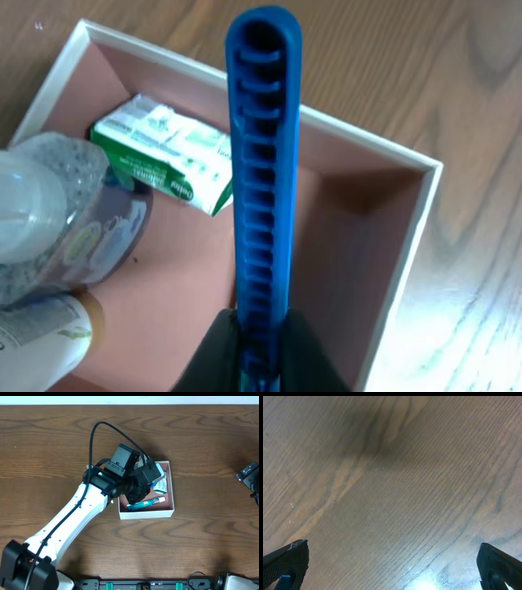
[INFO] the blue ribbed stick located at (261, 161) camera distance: 6.7 cm
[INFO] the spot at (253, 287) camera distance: 8.1 cm
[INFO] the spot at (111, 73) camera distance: 21.7 cm
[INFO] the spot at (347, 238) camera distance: 25.8 cm
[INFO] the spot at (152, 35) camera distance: 28.1 cm
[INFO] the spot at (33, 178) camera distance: 13.4 cm
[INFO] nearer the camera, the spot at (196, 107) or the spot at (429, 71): The spot at (196, 107)
